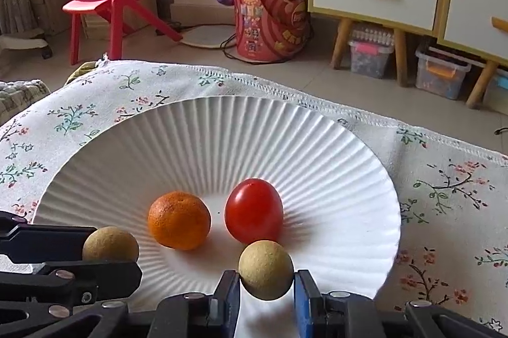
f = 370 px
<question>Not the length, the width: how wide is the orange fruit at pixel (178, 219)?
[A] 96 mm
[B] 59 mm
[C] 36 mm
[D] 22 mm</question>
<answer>[C] 36 mm</answer>
